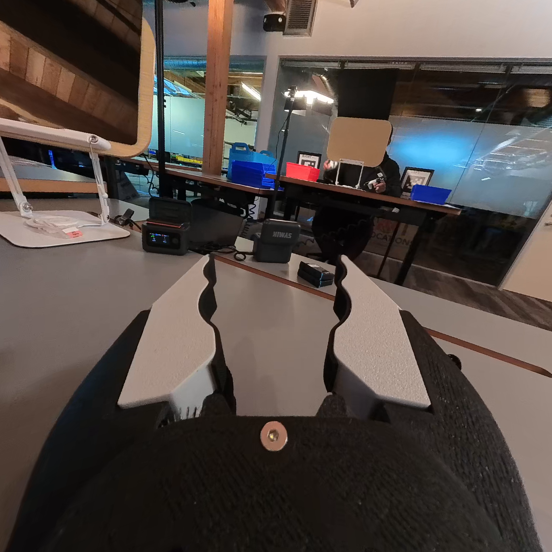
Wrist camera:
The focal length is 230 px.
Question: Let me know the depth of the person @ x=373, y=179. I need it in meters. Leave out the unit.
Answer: 1.74

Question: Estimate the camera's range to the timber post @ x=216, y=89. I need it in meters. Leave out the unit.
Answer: 2.48

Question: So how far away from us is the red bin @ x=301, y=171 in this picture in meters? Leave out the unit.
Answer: 1.79

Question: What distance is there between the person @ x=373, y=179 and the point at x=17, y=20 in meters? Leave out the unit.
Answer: 1.82

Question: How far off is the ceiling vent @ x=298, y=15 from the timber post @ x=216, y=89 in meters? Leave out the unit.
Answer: 1.79

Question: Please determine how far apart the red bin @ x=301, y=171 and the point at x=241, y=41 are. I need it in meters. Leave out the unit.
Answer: 3.19

